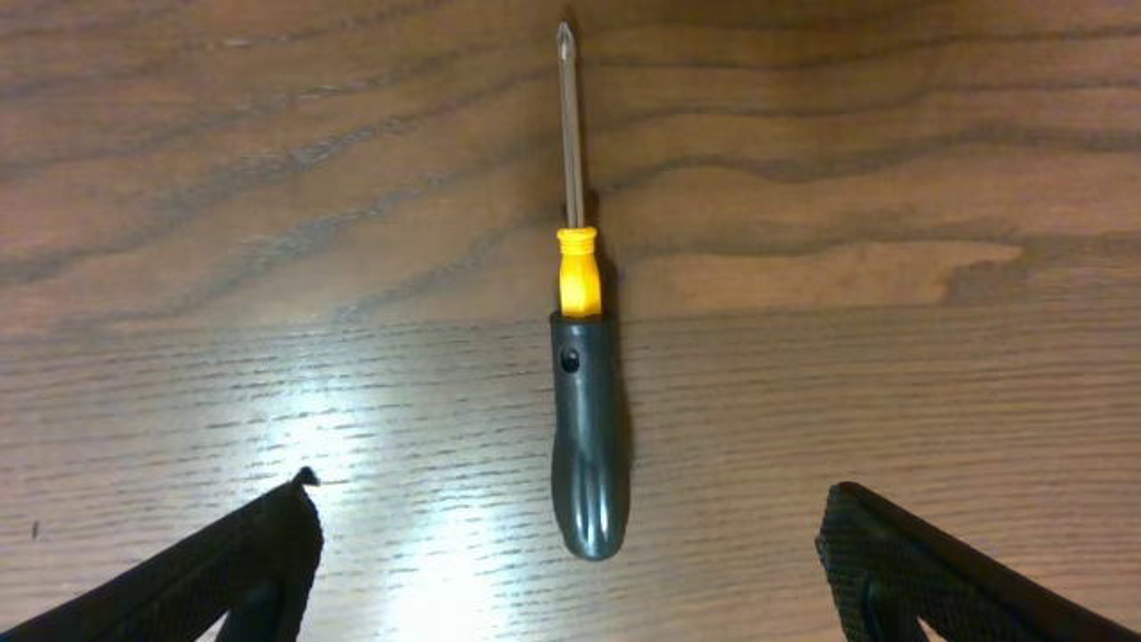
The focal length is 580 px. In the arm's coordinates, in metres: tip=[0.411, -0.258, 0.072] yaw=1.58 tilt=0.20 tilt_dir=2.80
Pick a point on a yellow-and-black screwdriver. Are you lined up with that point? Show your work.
Yellow-and-black screwdriver: at (589, 462)
Spot straight below the gripper: (549, 384)
Error right in the picture ≈ 0.012 m
Error up in the picture ≈ -0.023 m
Picture right, in the arm's axes = (cos(yaw), sin(yaw)) = (cos(1.58), sin(1.58)) = (-0.009, 1.000)
Picture up, in the arm's axes = (-sin(yaw), cos(yaw)) = (-1.000, -0.009)
Move = error right × picture right + error up × picture up = 0.012 × (-0.009, 1.000) + (-0.023) × (-1.000, -0.009) = (0.023, 0.012) m
Goal = tip + move = (0.411, -0.258) + (0.023, 0.012) = (0.434, -0.246) m
Length of the move = √(0.023² + 0.012²) = 0.026 m
Lined up (within 0.02 m)? 0.026 ≥ 0.02, so no
